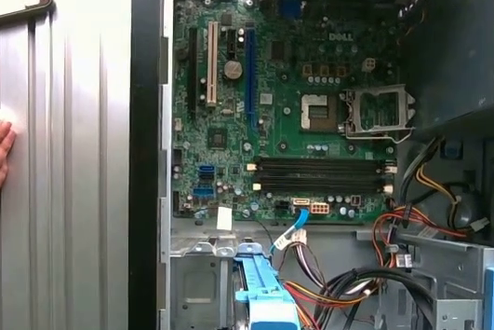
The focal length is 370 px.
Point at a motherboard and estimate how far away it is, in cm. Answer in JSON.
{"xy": [290, 102], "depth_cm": 39.9}
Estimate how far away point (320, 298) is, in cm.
34.4
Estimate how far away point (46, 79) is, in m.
0.407
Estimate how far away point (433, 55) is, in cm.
34.5
